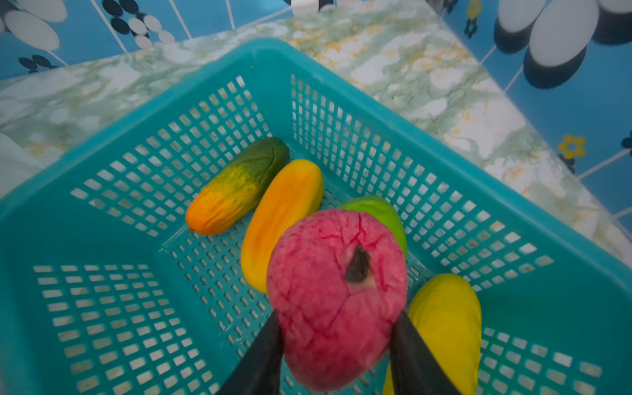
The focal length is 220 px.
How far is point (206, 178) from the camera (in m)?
0.240
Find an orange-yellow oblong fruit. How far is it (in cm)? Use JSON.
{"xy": [280, 218], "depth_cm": 19.9}
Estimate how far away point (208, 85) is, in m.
0.199
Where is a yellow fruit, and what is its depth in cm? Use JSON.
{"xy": [447, 318], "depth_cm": 16.1}
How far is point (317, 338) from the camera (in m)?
0.070
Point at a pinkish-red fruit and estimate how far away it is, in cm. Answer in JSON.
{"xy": [337, 298], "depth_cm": 7.3}
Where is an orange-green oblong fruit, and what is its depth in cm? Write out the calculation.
Location: (239, 184)
Opposite edges: (195, 230), (285, 144)
Size in the image = √((285 - 195)² + (230 - 144)²) = 124 px
Actual size ≈ 12.1 cm
Distance from the camera = focal length × actual size / size in the image = 220 × 12.1 / 124 = 21.5 cm
